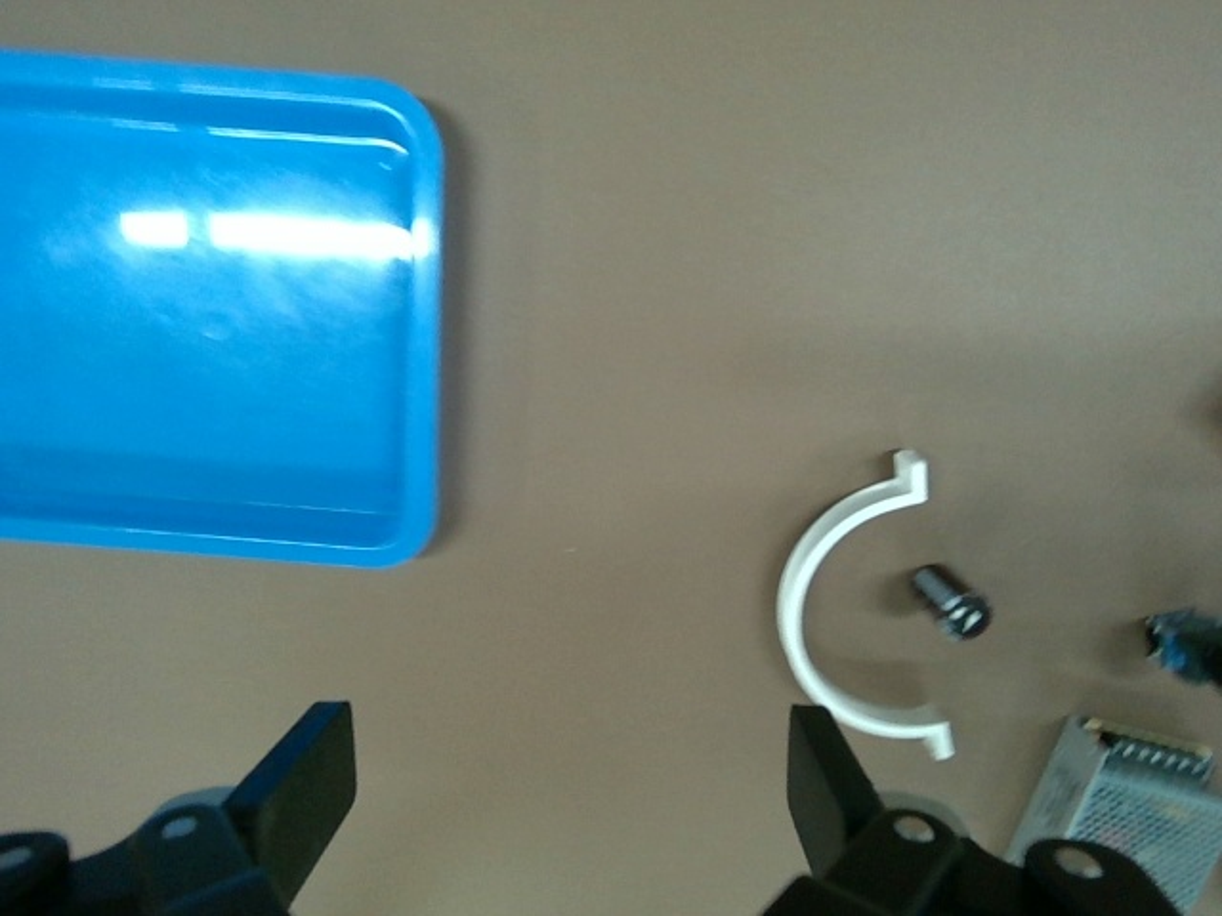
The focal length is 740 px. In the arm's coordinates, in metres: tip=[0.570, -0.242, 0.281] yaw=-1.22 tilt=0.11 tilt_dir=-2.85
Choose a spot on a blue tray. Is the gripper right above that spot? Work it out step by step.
Blue tray: at (222, 233)
Where the gripper would land: (603, 475)
Gap right in the image ≈ -0.212 m
Gap up in the image ≈ 0.145 m
Image right, in the arm's axes = (cos(yaw), sin(yaw)) = (cos(-1.22), sin(-1.22)) = (0.344, -0.939)
Image up, in the arm's axes = (-sin(yaw), cos(yaw)) = (0.939, 0.344)
Move = gap right · image right + gap up · image up = -0.212 · (0.344, -0.939) + 0.145 · (0.939, 0.344) = (0.063, 0.249) m
Target = tip + move = (0.570, -0.242) + (0.063, 0.249) = (0.633, 0.007) m
Length of the move = √(0.063² + 0.249²) = 0.257 m
Lined up (within 0.02 m)? 0.257 ≥ 0.02, so no
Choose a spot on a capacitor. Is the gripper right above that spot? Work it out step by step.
Capacitor: at (961, 609)
Where the gripper would land: (603, 475)
Gap right in the image ≈ 0.200 m
Gap up in the image ≈ -0.070 m
Image right, in the arm's axes = (cos(yaw), sin(yaw)) = (cos(-1.22), sin(-1.22)) = (0.344, -0.939)
Image up, in the arm's axes = (-sin(yaw), cos(yaw)) = (0.939, 0.344)
Move = gap right · image right + gap up · image up = 0.200 · (0.344, -0.939) + (-0.070) · (0.939, 0.344) = (0.003, -0.212) m
Target = tip + move = (0.570, -0.242) + (0.003, -0.212) = (0.573, -0.454) m
Length of the move = √(0.003² + (-0.212)²) = 0.212 m
Lined up (within 0.02 m)? 0.212 ≥ 0.02, so no
